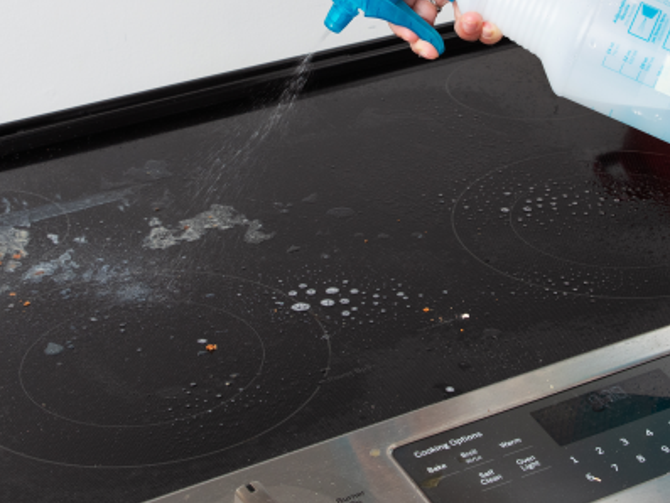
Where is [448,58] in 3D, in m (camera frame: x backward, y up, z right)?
(-1.27, 0.23, 0.13)

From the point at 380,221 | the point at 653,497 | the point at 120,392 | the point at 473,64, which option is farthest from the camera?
the point at 473,64

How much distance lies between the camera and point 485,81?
1.22 meters

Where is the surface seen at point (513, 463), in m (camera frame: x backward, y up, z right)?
(-0.65, -0.13, 0.11)

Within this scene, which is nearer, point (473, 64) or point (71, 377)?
point (71, 377)

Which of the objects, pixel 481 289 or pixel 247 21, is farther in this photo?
pixel 247 21

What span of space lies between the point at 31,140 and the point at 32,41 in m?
0.20

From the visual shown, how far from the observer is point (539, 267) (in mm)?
883

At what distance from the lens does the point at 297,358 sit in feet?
2.56

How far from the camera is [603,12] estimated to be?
81 centimetres

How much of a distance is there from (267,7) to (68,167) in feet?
1.46

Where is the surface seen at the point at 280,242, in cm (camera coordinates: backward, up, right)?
(-93, 1, -5)

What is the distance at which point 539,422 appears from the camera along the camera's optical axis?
2.22ft

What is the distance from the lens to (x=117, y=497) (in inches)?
25.9

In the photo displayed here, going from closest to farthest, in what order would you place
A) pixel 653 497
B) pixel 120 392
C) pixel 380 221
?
pixel 653 497, pixel 120 392, pixel 380 221

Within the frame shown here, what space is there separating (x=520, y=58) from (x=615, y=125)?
0.65ft

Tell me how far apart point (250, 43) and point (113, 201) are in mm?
480

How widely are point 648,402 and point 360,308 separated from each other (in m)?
0.24

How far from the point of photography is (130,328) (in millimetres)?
819

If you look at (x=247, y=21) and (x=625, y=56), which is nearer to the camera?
(x=625, y=56)

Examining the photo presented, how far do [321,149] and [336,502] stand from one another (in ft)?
1.74

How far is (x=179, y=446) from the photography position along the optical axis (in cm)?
70

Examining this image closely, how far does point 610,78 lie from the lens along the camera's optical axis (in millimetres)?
826
